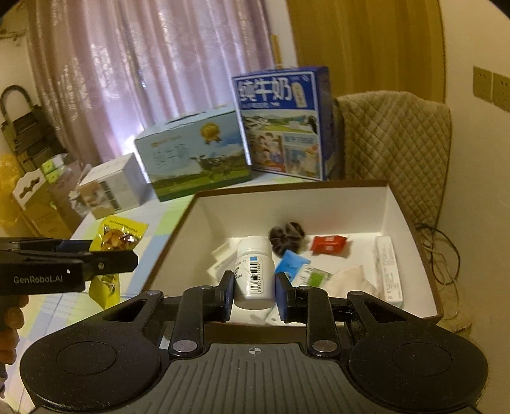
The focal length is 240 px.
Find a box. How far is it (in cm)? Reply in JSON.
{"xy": [286, 107], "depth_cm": 50.3}
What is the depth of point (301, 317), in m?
0.096
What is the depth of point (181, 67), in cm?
121.0
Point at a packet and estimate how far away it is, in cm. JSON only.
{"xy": [117, 233], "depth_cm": 20.0}
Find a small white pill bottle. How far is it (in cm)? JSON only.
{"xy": [254, 291], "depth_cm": 12.4}
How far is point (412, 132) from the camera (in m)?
0.569
